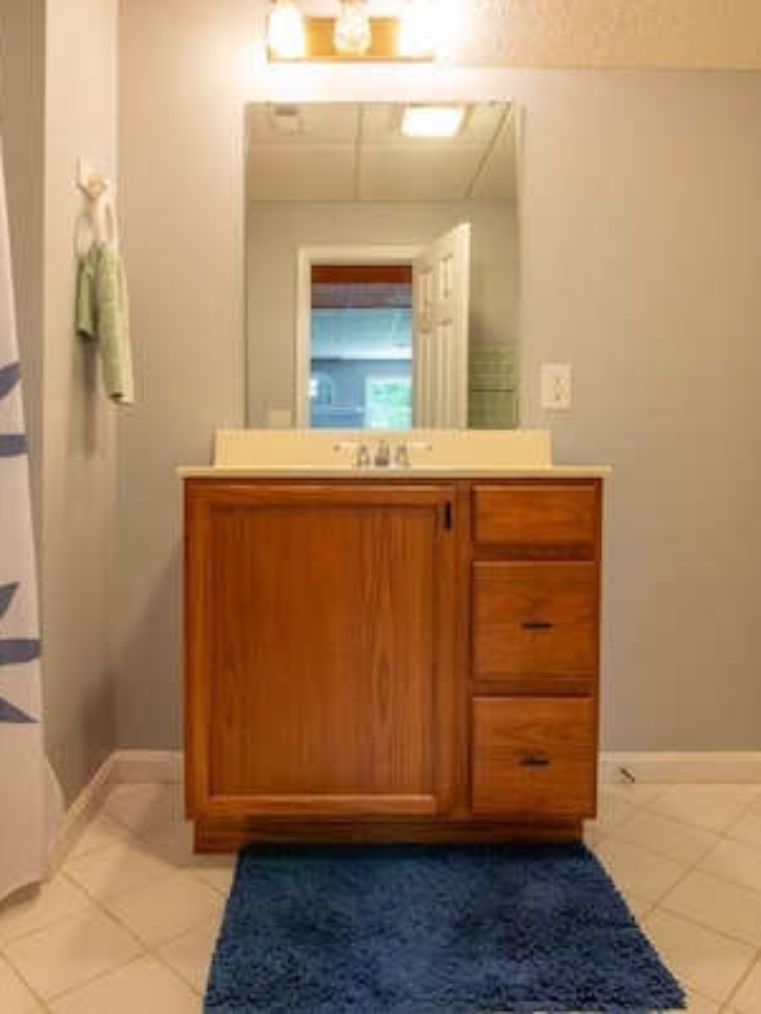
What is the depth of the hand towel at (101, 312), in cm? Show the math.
Opposite edges: (101, 239), (112, 401)
Actual span ≈ 38.8 cm
Apparent span = √((112 - 101)² + (401 - 239)²) = 162 px
Focal length ≈ 670 px
Depth = focal length · actual span / apparent span = 670 · 38.8 / 162 = 160.5 cm
